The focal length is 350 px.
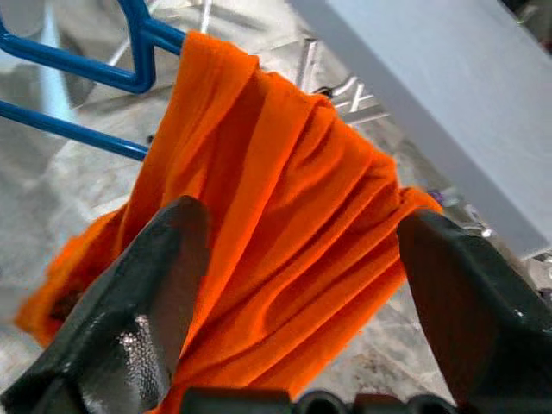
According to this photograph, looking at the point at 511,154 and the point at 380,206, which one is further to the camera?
the point at 511,154

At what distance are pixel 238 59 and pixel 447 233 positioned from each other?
98 mm

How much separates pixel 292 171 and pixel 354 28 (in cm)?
38.5

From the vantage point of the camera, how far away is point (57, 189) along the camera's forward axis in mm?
912

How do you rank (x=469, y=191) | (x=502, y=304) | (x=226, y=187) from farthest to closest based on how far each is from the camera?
(x=469, y=191) → (x=226, y=187) → (x=502, y=304)

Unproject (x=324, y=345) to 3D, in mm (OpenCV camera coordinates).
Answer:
(21, 58, 144)

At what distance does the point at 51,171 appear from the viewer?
926 mm

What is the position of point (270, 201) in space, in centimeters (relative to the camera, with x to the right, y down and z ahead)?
(-0.1, -0.1, 12.9)

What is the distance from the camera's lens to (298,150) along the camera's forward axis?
12.8cm

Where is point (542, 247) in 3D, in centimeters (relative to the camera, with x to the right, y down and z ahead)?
(31.5, 5.0, 40.7)

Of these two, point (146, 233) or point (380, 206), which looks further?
point (380, 206)

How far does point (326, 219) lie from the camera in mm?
131

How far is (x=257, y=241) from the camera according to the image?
13.1cm

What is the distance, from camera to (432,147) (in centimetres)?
43.7

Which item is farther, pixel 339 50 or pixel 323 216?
pixel 339 50

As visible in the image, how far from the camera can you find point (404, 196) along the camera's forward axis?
13.7 centimetres

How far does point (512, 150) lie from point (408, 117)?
0.628 ft

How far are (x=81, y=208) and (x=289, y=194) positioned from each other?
940 millimetres

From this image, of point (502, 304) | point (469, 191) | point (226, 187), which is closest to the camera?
point (502, 304)

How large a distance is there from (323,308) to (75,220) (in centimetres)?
92.6

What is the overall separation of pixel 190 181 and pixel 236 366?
0.072 metres

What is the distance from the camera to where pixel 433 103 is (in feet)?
1.467

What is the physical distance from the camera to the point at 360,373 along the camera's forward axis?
1.063 metres
